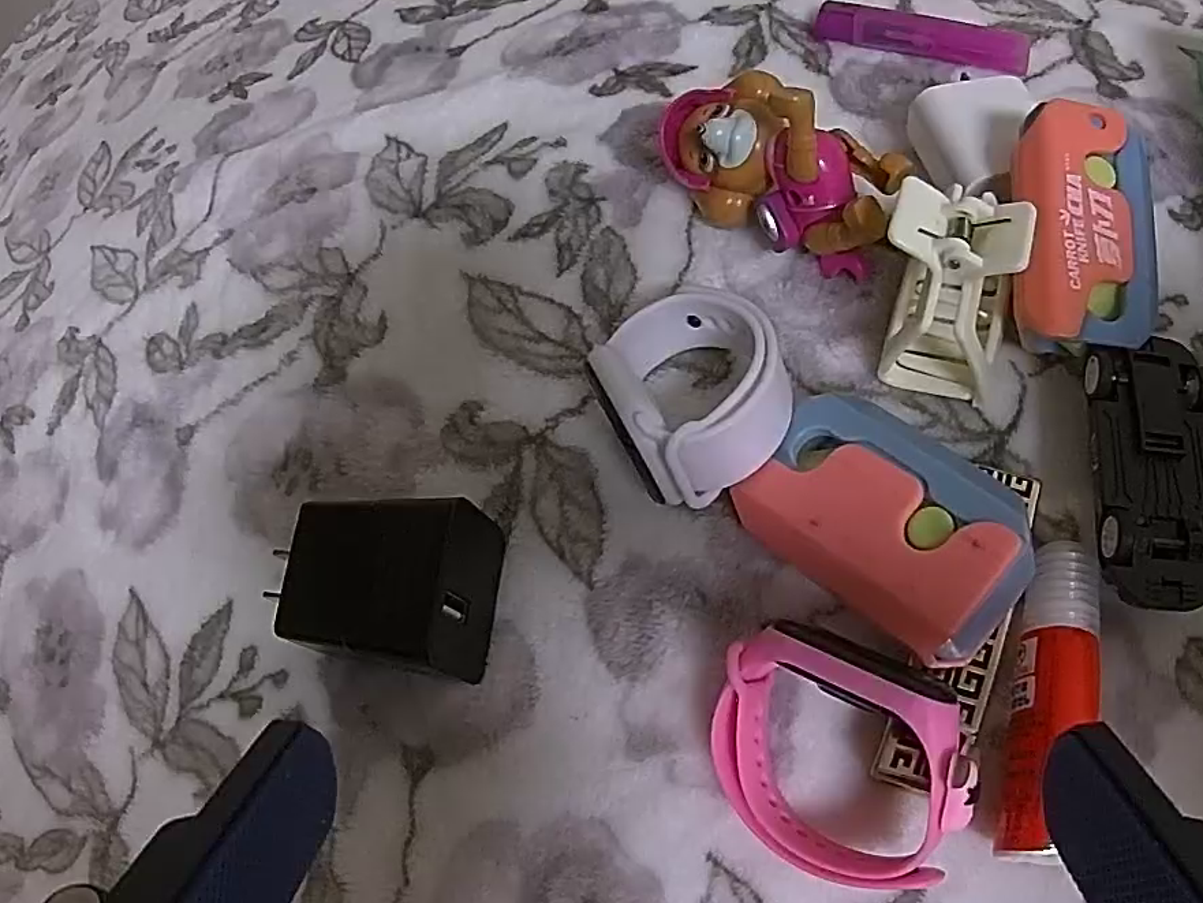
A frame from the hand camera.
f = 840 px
If the black charger block at pixel (395, 584) should be pushed away from the pink watch at pixel (834, 663), do the fingers go on its right or left side in the camera image?
A) left
B) right
=> B
To get the pink watch at pixel (834, 663) more centred, should the arm rotate the camera a bit left?
A) yes
B) no
=> B
Which way in the image would the black charger block at pixel (395, 584) need to slide to cover the white watch at pixel (698, 459), right or left?
A) left
B) right
=> B
